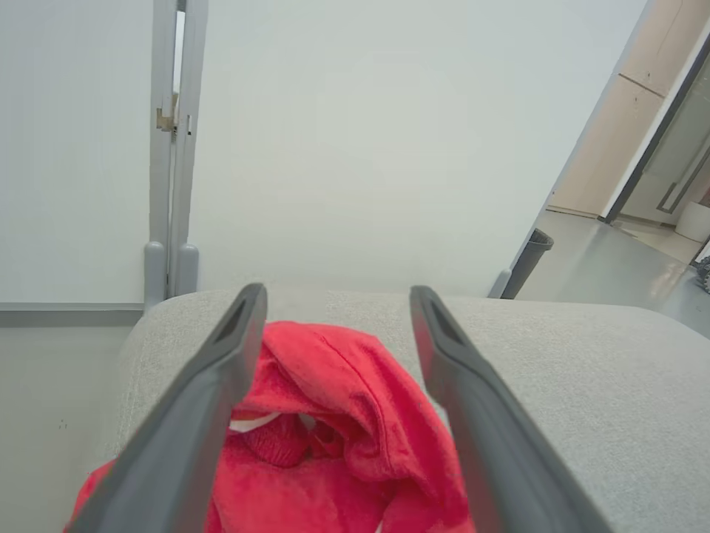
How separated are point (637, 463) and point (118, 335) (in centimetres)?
89.8

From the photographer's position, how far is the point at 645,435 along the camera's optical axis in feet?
1.41

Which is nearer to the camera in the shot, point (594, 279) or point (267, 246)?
point (267, 246)

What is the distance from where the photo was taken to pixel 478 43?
0.77 m

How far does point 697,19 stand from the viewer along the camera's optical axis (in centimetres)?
306.3

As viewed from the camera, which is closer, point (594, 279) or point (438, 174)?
point (438, 174)

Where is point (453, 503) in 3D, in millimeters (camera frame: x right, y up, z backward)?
(50, -121, -187)

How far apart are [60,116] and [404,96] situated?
0.65 metres

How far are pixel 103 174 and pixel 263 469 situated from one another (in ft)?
2.15

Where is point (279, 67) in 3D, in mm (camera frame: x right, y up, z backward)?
(-140, 368, -653)

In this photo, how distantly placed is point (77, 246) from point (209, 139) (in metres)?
0.34

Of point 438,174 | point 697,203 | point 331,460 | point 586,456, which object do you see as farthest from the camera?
point 697,203

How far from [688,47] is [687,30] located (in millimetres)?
163

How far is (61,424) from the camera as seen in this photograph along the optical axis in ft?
1.85

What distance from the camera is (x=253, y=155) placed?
28.09 inches

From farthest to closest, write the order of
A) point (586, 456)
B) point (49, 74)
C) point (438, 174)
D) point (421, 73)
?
1. point (438, 174)
2. point (421, 73)
3. point (49, 74)
4. point (586, 456)

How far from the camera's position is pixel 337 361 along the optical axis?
0.20m

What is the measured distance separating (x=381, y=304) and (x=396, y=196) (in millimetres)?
438

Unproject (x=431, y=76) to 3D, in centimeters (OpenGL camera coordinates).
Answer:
(16.1, 40.0, -77.1)

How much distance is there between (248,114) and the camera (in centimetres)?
67.3

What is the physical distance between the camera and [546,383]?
457mm

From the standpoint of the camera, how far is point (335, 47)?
2.206 feet

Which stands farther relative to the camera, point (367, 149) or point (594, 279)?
point (594, 279)
